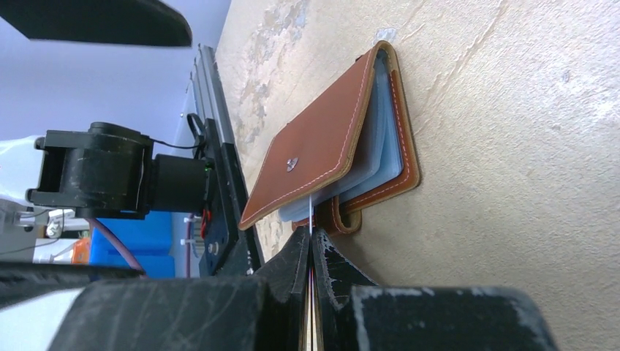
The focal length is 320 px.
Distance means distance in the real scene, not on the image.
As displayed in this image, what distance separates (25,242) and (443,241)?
131.1cm

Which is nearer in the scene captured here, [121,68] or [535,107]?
[535,107]

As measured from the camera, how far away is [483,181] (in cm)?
11.2

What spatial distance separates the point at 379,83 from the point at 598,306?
11.2 centimetres

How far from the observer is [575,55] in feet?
0.304

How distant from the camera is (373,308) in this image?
0.032 metres

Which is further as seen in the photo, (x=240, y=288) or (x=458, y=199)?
(x=458, y=199)

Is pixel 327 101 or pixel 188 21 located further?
pixel 188 21

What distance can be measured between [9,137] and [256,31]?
1.634 feet

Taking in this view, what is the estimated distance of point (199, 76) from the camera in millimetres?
522

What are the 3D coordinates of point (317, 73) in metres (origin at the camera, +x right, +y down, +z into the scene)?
(0.001, -0.073, 0.216)

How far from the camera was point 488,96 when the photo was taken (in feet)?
0.373

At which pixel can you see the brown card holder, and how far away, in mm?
[322,142], 141 mm

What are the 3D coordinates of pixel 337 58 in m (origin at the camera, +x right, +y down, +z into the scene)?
(0.013, -0.076, 0.199)

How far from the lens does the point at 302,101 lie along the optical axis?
0.229 metres

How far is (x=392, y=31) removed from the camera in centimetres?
15.9

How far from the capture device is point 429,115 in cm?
13.5

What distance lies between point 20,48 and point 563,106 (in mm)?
637
